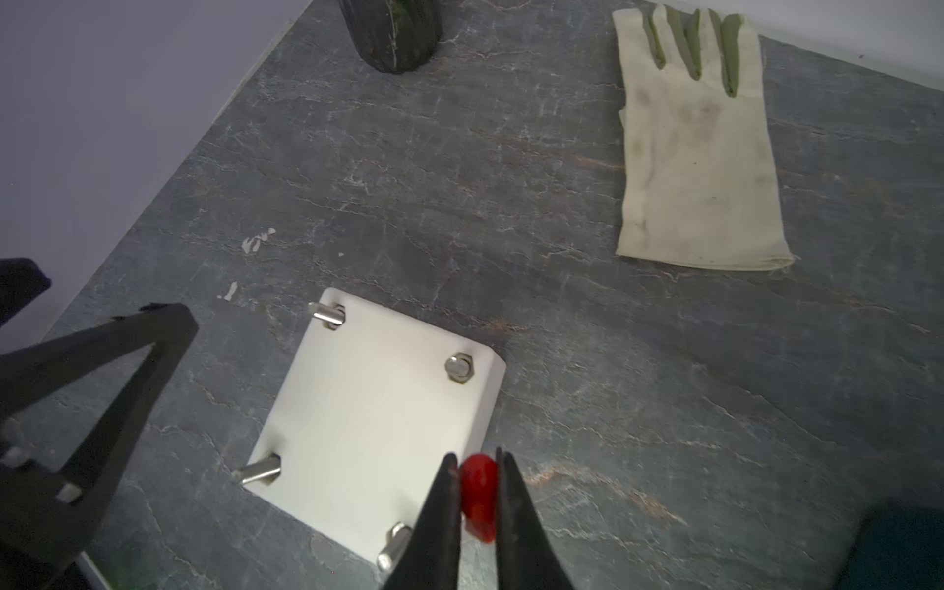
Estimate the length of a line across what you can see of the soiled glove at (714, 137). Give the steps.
Physical size ≈ 12.5 cm
Endpoints: (624, 139), (768, 137)
Apparent size = √((768 - 624)² + (139 - 137)²) = 144 px
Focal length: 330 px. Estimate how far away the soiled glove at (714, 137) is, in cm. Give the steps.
Depth = focal length · physical size / apparent size = 330 · 12.5 / 144 = 28.6 cm
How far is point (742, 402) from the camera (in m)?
0.246
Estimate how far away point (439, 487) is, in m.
0.085
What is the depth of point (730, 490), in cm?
23.3
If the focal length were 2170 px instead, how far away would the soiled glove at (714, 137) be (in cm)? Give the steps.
Depth = focal length · physical size / apparent size = 2170 · 12.5 / 144 = 188.4 cm
